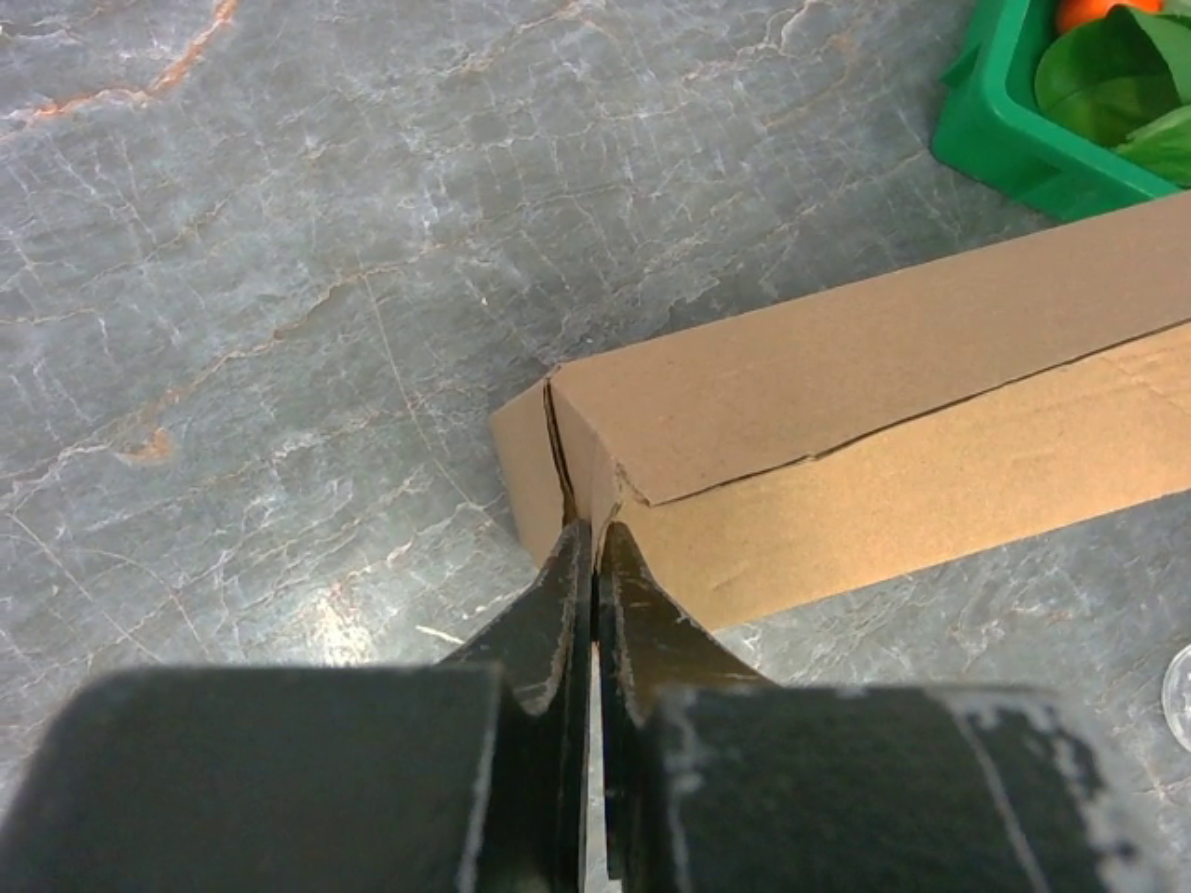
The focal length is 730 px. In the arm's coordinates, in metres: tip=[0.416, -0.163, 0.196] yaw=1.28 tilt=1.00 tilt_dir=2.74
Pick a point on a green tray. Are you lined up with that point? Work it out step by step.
Green tray: at (994, 138)
Where the gripper would land, going straight down: (530, 540)
Gap right in the picture: about 0.219 m
Gap up in the picture: about 0.192 m
Picture right, in the arm's axes = (cos(yaw), sin(yaw)) = (cos(1.28), sin(1.28)) = (0.287, 0.958)
Picture up, in the arm's axes = (-sin(yaw), cos(yaw)) = (-0.958, 0.287)
Move = gap right * picture right + gap up * picture up = 0.219 * (0.287, 0.958) + 0.192 * (-0.958, 0.287) = (-0.121, 0.265) m
New position = tip + move = (0.416, -0.163) + (-0.121, 0.265) = (0.295, 0.102) m
Distance to move = sqrt((-0.121)^2 + 0.265^2) = 0.291 m
Lined up (within 0.02 m)? 0.291 >= 0.02, so no
